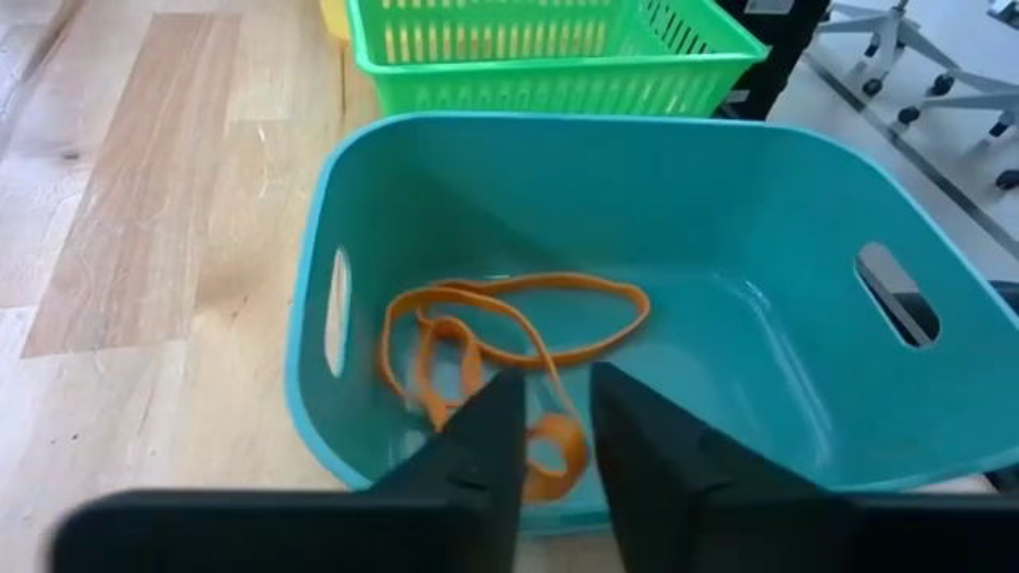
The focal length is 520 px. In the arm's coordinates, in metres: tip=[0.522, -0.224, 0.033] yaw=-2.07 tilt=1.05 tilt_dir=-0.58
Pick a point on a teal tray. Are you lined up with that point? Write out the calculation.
Teal tray: at (749, 207)
Spot straight below the gripper: (535, 448)
Gap right in the picture ≈ 0.065 m
Gap up in the picture ≈ 0.069 m
Picture right, in the arm's axes = (cos(yaw), sin(yaw)) = (cos(-2.07), sin(-2.07)) = (-0.479, -0.878)
Picture up, in the arm's axes = (-sin(yaw), cos(yaw)) = (0.878, -0.479)
Move = gap right · picture right + gap up · picture up = 0.065 · (-0.479, -0.878) + 0.069 · (0.878, -0.479) = (0.029, -0.090) m
Goal = tip + move = (0.522, -0.224) + (0.029, -0.090) = (0.551, -0.314) m
Length of the move = √(0.029² + (-0.090)²) = 0.095 m
Lined up (within 0.02 m)? 0.095 ≥ 0.02, so no
